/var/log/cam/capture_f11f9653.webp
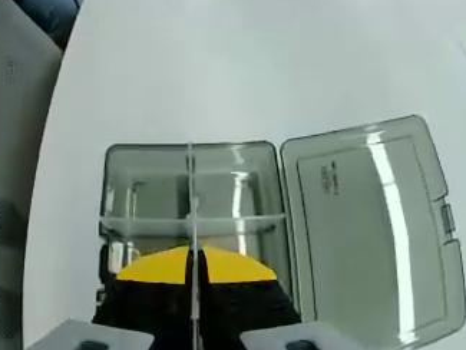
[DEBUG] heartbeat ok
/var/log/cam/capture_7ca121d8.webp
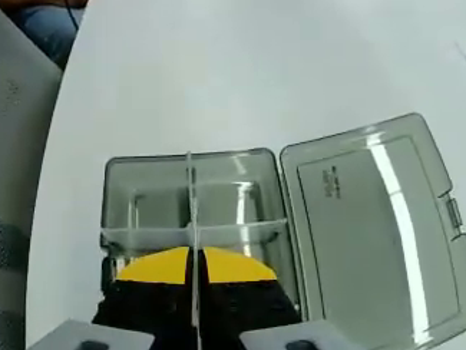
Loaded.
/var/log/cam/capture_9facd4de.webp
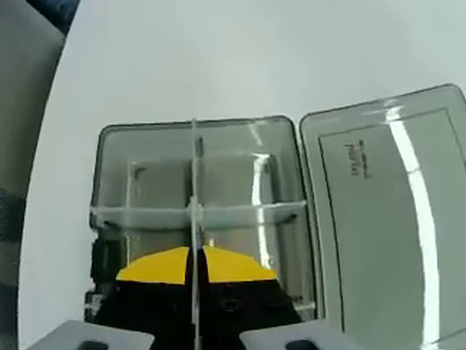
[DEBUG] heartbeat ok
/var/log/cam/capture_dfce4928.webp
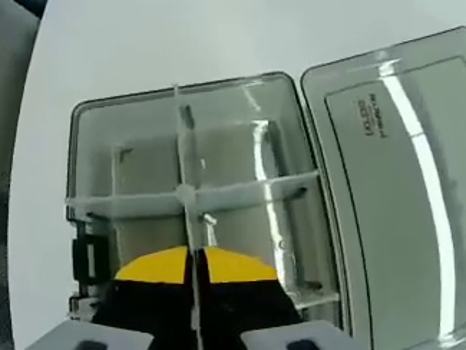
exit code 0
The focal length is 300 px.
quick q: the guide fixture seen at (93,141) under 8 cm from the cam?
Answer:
No.
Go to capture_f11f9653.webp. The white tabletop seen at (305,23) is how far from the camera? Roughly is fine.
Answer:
32 cm.
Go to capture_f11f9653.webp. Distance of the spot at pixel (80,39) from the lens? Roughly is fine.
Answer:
28 cm.
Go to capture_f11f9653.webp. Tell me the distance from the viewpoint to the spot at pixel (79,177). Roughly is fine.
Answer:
23 cm.
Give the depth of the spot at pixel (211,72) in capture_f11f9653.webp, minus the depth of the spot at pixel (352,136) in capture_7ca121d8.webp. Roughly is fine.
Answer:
7 cm.
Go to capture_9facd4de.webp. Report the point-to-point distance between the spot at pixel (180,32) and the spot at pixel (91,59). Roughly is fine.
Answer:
9 cm.
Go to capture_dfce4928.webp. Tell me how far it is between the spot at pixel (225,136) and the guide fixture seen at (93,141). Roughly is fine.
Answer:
8 cm.
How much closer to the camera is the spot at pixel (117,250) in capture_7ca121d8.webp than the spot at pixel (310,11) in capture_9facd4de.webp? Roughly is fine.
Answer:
9 cm.
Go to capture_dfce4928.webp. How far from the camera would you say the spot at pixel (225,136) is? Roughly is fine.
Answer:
18 cm.
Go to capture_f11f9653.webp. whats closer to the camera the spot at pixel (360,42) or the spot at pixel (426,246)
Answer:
The spot at pixel (426,246).
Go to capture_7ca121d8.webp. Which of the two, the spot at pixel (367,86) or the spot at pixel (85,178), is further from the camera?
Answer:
The spot at pixel (367,86).
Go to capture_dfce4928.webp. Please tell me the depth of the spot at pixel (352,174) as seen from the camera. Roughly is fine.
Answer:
13 cm.
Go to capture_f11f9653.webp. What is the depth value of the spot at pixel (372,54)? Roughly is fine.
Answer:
32 cm.
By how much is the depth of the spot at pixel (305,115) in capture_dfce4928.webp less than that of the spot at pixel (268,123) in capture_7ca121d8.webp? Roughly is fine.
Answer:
13 cm.
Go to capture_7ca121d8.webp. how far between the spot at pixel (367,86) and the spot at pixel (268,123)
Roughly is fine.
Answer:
13 cm.
